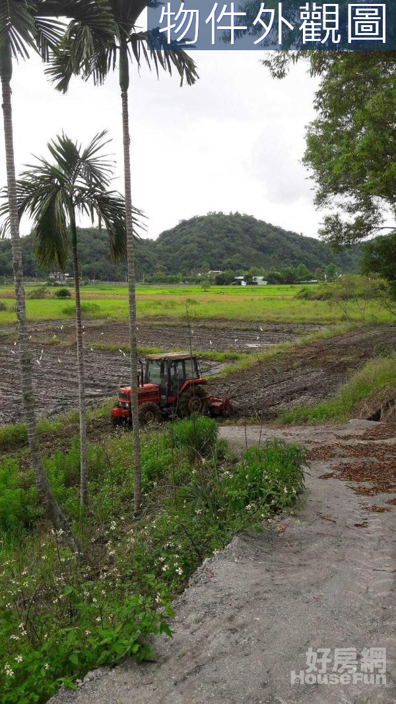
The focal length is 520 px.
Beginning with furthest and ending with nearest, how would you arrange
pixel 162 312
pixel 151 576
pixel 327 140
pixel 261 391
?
pixel 162 312 > pixel 261 391 > pixel 327 140 > pixel 151 576

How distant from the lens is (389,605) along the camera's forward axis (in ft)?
15.2

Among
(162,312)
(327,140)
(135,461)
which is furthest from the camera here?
(162,312)

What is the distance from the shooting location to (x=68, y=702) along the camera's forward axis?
3689mm

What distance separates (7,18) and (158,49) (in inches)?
85.9

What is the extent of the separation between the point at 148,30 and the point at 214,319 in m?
38.0

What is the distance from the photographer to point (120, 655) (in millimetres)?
3941

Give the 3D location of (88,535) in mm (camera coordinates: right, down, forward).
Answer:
(-1535, 2583, 7340)

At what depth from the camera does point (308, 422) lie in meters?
14.4

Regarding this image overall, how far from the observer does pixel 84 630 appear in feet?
14.4

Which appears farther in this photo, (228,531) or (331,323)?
(331,323)

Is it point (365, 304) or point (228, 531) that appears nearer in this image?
point (228, 531)

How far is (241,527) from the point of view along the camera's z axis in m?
6.01

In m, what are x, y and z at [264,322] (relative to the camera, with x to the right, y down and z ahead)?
(5.50, -2.41, 42.84)

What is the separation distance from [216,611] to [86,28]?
6.51 m

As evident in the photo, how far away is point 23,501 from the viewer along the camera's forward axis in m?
8.56

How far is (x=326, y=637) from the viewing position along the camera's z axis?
4.21 m

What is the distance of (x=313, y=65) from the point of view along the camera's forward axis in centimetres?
1129

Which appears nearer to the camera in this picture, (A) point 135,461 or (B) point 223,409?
(A) point 135,461

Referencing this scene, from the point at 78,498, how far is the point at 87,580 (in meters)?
2.92

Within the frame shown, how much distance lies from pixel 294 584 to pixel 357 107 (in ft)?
34.6

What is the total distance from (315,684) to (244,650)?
59cm

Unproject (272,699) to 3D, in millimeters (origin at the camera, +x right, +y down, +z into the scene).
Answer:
(517, 2392, 3602)
